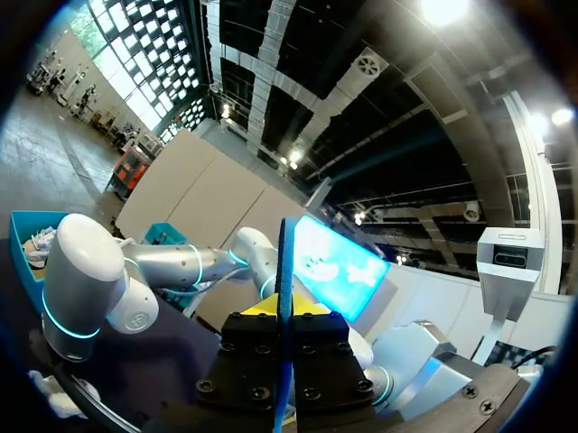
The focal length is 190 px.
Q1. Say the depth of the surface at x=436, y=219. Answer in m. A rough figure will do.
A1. 5.3

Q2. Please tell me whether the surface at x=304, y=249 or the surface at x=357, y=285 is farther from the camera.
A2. surface at x=304, y=249

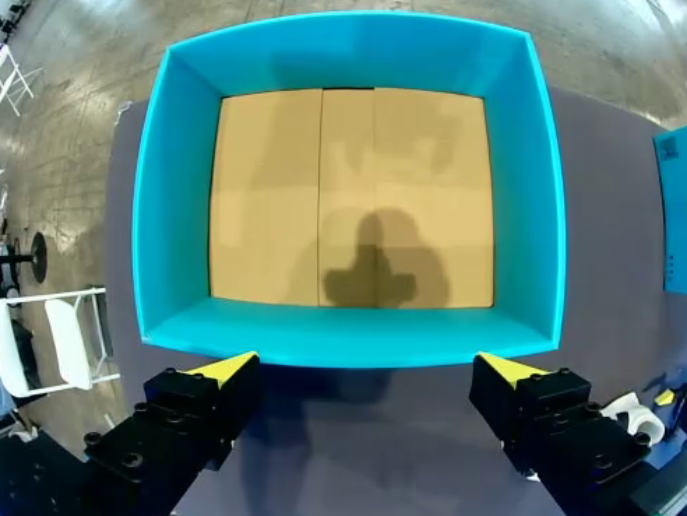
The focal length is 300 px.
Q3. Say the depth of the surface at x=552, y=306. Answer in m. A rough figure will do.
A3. 0.2

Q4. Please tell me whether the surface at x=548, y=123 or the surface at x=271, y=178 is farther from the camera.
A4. surface at x=271, y=178

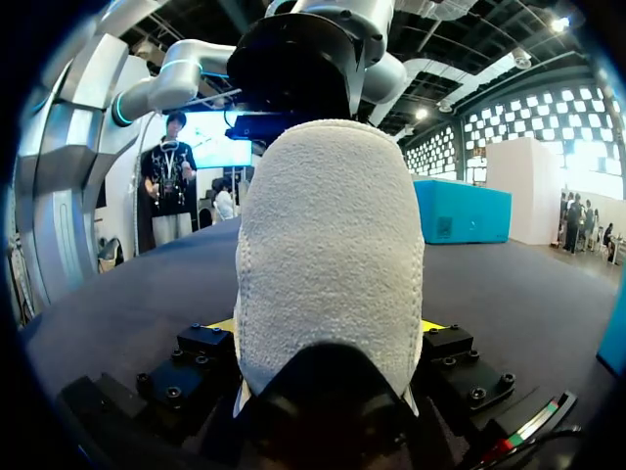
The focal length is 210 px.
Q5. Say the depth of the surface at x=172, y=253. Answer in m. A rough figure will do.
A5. 0.3

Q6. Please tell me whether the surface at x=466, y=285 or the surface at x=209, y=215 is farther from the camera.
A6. surface at x=209, y=215

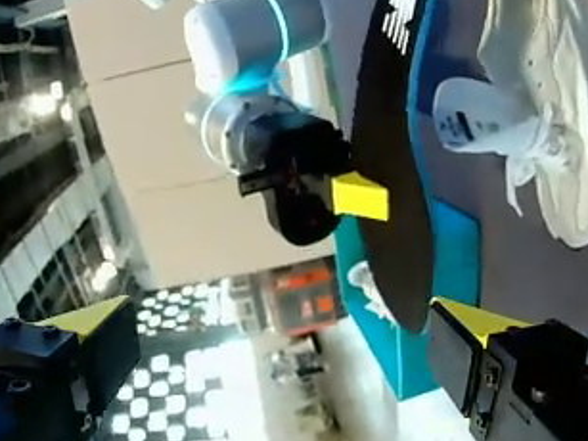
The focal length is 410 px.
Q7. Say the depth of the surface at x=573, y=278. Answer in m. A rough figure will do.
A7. 0.4

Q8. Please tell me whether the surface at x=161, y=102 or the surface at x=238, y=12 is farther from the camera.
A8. surface at x=161, y=102

